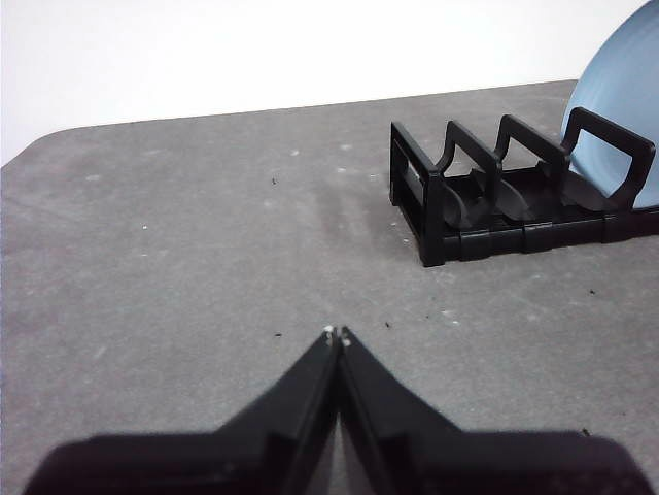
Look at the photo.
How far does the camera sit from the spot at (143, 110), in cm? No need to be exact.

Looks like 74cm.

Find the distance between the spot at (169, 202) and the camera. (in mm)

Somewhere near 483mm.

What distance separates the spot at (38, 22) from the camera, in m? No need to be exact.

About 0.65m from the camera.

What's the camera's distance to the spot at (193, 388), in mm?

Somewhere near 274mm.

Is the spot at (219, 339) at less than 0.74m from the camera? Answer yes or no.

yes

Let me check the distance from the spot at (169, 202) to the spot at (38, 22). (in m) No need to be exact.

Roughly 0.40m in a straight line.

